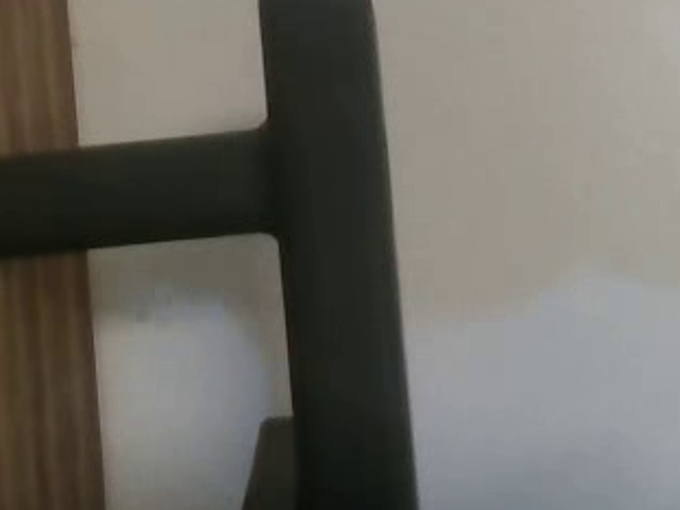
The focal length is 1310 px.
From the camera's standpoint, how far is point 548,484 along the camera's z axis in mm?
234

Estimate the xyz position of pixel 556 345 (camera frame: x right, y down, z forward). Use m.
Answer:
(0.039, 0.016, 0.234)

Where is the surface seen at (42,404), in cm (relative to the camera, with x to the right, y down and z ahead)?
(-4.6, 2.3, 20.5)

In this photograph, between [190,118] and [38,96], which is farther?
[190,118]

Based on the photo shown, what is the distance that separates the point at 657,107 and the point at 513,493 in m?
0.07

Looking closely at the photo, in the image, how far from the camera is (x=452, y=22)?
0.24m

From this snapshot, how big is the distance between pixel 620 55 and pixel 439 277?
0.169 ft

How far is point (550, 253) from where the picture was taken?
23.5 cm

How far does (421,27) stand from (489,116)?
2.1 centimetres

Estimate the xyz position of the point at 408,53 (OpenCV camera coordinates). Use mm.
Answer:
(13, -37, 239)

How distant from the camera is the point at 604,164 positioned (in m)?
0.23

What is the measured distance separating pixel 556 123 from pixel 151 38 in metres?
0.08

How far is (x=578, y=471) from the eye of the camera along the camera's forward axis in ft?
0.77

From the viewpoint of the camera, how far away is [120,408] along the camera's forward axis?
241 millimetres

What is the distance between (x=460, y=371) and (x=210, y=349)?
4.5cm

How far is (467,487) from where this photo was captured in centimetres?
23.5

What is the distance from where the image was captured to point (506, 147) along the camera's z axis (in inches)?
9.30

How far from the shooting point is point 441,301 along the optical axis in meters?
0.24

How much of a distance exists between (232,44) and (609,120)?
0.07 meters
